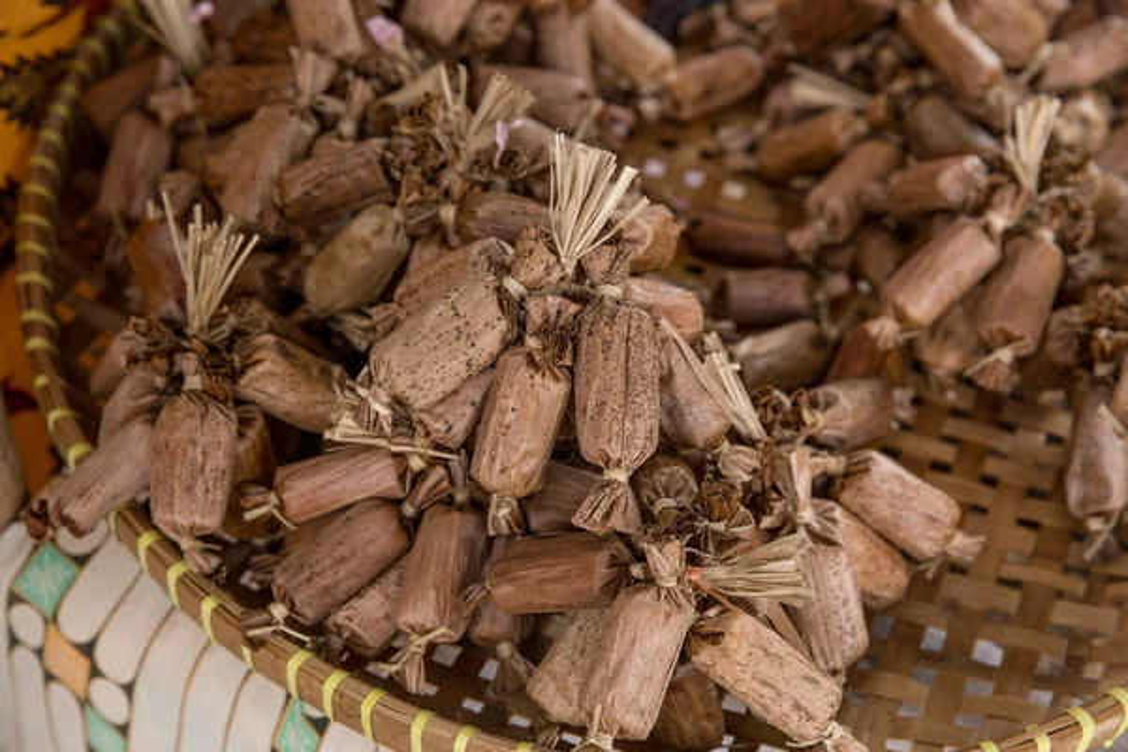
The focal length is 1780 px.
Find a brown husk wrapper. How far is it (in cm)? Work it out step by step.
Position in the image: (615, 407)
Endpoints: (611, 529), (619, 301)
Size in pixels = √((619 - 611)² + (529 - 301)²) = 228 px
Physical size ≈ 6.6 cm
Depth = focal length · physical size / size in pixels = 1780 · 6.6 / 228 = 51.5 cm
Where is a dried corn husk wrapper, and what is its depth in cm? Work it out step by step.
Position in the image: (525, 412)
Endpoints: (491, 534), (555, 296)
Size in pixels = √((555 - 491)² + (534 - 296)²) = 246 px
Physical size ≈ 7.2 cm
Depth = focal length · physical size / size in pixels = 1780 · 7.2 / 246 = 52.1 cm
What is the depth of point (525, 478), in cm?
52.1
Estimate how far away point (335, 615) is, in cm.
54.9
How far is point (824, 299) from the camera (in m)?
0.68
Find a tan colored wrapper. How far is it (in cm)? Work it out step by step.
Position in the image: (437, 587)
Endpoints: (405, 687), (463, 508)
Size in pixels = √((463 - 405)² + (687 - 508)²) = 188 px
Physical size ≈ 5.7 cm
Depth = focal length · physical size / size in pixels = 1780 · 5.7 / 188 = 54.0 cm
